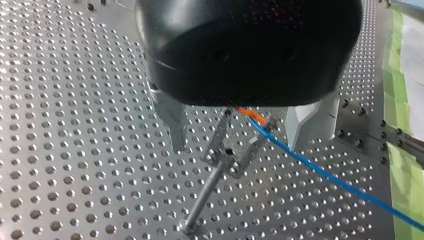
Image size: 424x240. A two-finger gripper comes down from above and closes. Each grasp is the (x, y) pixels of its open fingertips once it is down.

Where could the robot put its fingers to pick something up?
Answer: [[193, 150], [273, 134]]

